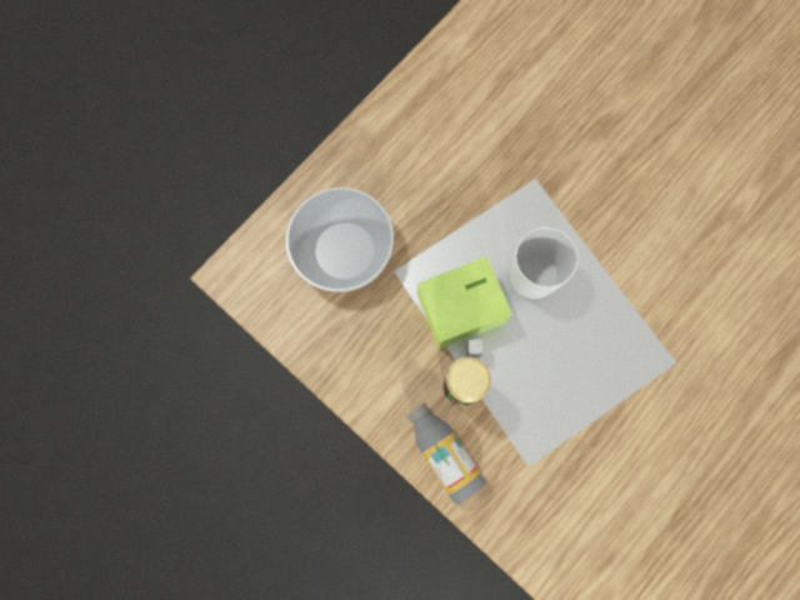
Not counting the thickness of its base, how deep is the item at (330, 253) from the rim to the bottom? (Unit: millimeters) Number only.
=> 60
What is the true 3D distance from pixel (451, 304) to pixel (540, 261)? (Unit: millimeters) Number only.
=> 168
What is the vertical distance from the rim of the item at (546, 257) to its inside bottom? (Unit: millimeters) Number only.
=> 96
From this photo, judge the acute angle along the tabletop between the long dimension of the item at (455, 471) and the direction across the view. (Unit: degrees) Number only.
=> 57
